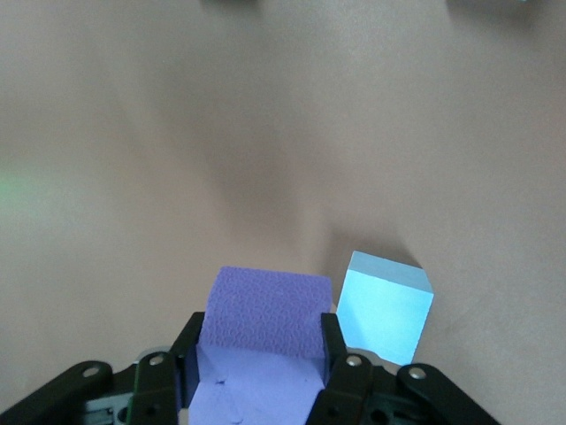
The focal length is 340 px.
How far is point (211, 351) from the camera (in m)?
0.133
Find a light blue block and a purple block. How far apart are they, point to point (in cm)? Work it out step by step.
Light blue block: pixel (386, 305), depth ~ 24.4 cm
Purple block: pixel (264, 310), depth ~ 15.4 cm
Difference across the image ~ 8.4 cm
Depth difference = 24.4 - 15.4 = 9.0 cm
Distance = sqrt(difference across the image**2 + depth difference**2) = sqrt(8.4**2 + 9.0**2) = 12.3 cm
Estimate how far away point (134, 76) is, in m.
0.338
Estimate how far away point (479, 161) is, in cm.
26.8
